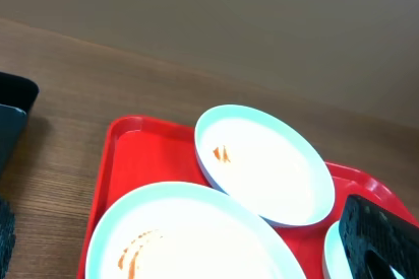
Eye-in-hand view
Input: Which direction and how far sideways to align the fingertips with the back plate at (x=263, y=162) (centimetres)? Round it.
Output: Right: 11 centimeters.
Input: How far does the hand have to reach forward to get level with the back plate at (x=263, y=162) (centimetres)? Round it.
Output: Around 28 centimeters.
